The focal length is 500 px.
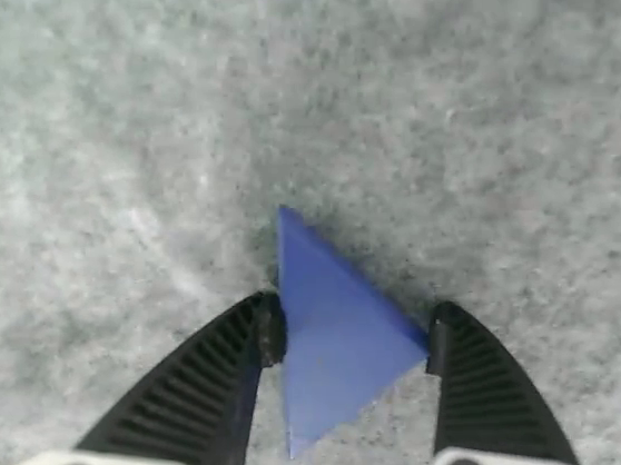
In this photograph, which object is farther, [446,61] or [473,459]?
[446,61]

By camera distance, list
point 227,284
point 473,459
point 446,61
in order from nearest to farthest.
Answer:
point 473,459
point 446,61
point 227,284

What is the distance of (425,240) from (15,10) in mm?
92

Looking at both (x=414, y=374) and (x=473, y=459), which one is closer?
(x=473, y=459)

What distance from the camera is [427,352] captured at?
0.367 ft

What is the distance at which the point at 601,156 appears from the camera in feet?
0.328

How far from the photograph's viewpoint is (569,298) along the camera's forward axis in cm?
11.3

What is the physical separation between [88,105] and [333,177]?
0.051 meters

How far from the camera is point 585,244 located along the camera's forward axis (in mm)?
108

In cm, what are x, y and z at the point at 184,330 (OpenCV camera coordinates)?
(-3.0, 2.3, 12.1)

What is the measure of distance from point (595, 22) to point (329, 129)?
0.053 meters

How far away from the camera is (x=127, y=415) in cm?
8.4

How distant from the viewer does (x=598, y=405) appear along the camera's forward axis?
12.5 centimetres

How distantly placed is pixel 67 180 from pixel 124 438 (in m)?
0.056

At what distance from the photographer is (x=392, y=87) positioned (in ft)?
0.319

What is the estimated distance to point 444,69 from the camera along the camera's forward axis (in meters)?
0.095

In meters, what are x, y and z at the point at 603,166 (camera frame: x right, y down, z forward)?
(0.060, -0.014, 0.101)

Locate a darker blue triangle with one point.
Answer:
(332,342)
